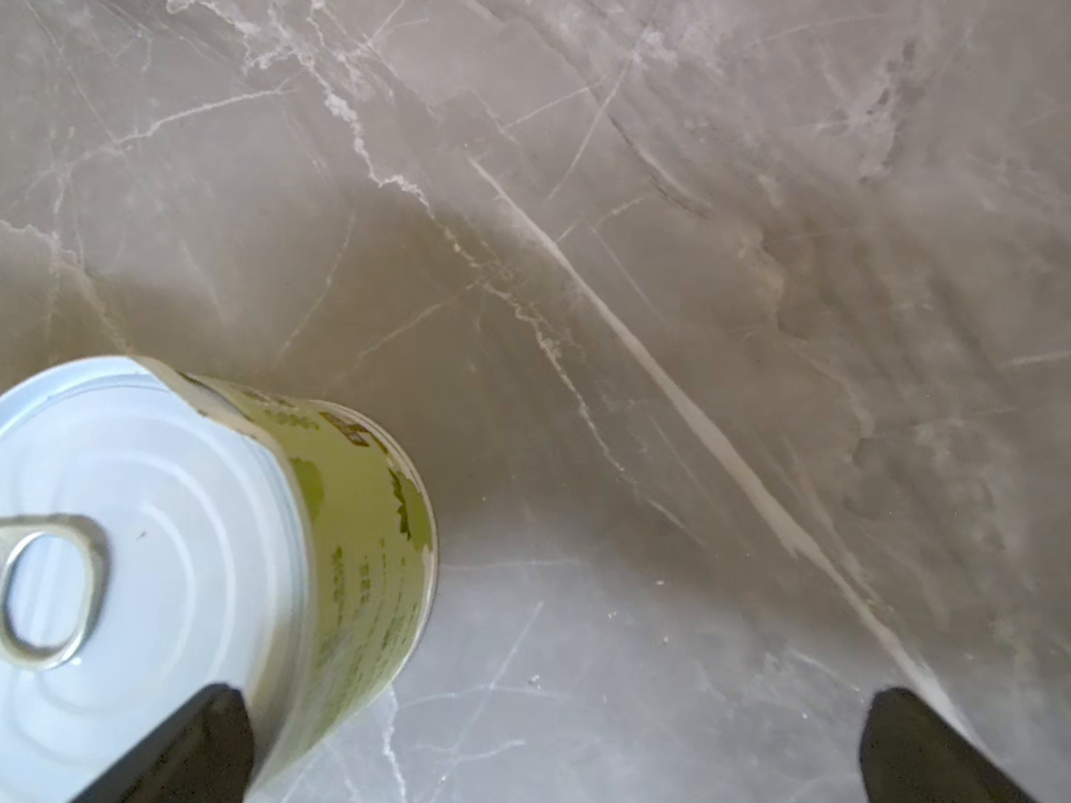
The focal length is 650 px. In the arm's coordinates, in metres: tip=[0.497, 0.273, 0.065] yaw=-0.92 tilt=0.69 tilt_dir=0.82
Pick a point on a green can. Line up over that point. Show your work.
Green can: pixel (368, 542)
Where the gripper would land: (584, 644)
Gap right in the picture: about -0.038 m
Gap up in the picture: about 0.023 m
Picture right, in the arm's axes = (cos(yaw), sin(yaw)) = (cos(-0.92), sin(-0.92)) = (0.606, -0.796)
Picture up, in the arm's axes = (-sin(yaw), cos(yaw)) = (0.796, 0.606)
Move = gap right * picture right + gap up * picture up = -0.038 * (0.606, -0.796) + 0.023 * (0.796, 0.606) = (-0.005, 0.044) m
Target = tip + move = (0.497, 0.273) + (-0.005, 0.044) = (0.492, 0.317) m
Length of the move = sqrt((-0.005)^2 + 0.044^2) = 0.044 m
Lined up to begin with (within 0.02 m)? 0.044 >= 0.02, so no
